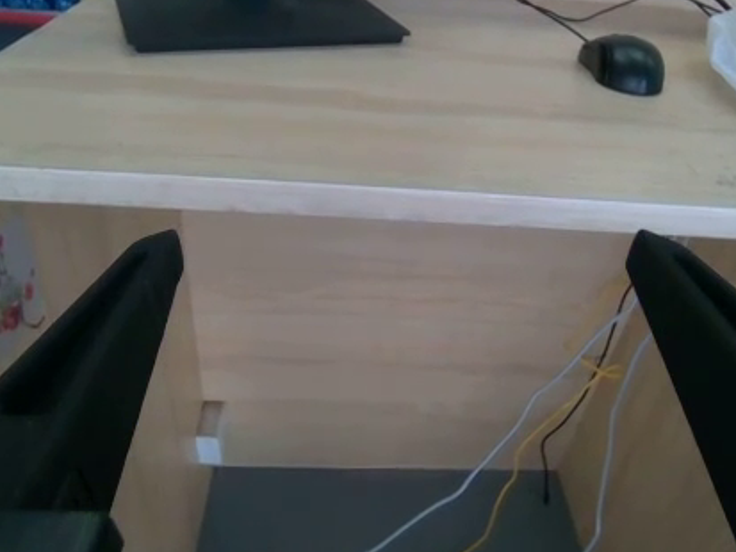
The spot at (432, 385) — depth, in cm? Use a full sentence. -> The spot at (432, 385) is at a depth of 103.1cm.
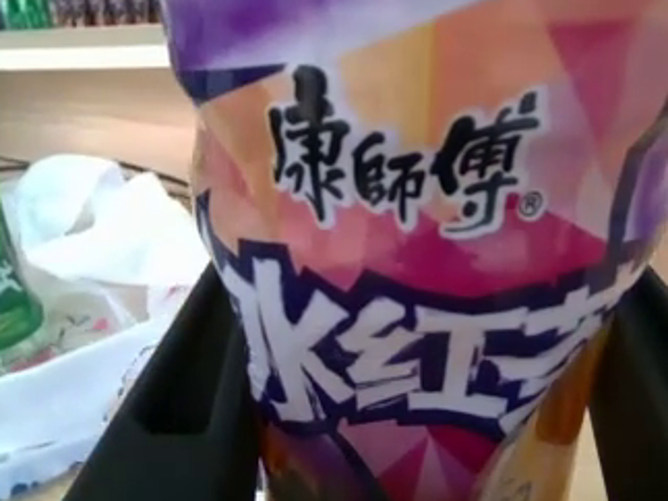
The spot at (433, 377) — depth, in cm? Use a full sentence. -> The spot at (433, 377) is at a depth of 7.3cm.
